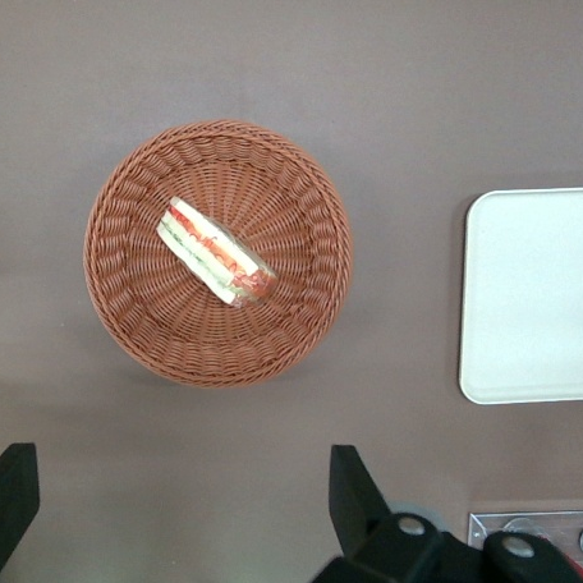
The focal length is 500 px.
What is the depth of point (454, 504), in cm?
66.0
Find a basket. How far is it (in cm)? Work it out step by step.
Position in the image: (119, 287)
Edge pixels: (127, 352), (308, 156)
Span in the image = sqrt((308 - 127)^2 + (352 - 156)^2) = 267 px
Real span ≈ 29.2 cm
Depth = focal length * real span / span in the image = 500 * 29.2 / 267 = 54.7 cm
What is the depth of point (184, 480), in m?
0.648
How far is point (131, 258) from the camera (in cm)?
58.4
